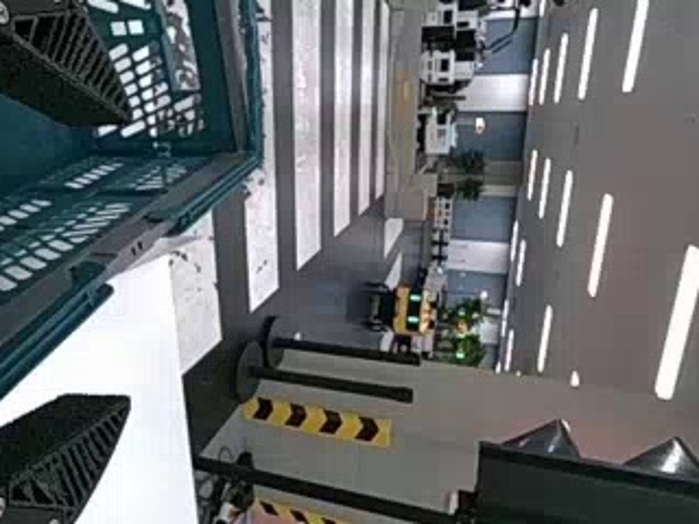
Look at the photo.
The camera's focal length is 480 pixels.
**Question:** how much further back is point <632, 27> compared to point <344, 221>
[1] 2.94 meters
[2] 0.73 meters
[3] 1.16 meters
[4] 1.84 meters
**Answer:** 3

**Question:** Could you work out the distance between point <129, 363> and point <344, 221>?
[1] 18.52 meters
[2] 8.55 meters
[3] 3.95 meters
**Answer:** 3

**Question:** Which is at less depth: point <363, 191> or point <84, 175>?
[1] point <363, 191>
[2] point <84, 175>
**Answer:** 2

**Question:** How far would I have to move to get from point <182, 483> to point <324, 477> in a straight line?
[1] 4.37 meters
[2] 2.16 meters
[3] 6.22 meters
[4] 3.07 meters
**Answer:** 2

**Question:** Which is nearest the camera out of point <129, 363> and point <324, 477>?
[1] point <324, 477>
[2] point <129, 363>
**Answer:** 2

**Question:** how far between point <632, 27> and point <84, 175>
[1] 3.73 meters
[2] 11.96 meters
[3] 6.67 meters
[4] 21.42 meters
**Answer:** 3

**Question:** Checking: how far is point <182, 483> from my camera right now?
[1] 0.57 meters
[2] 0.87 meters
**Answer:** 1

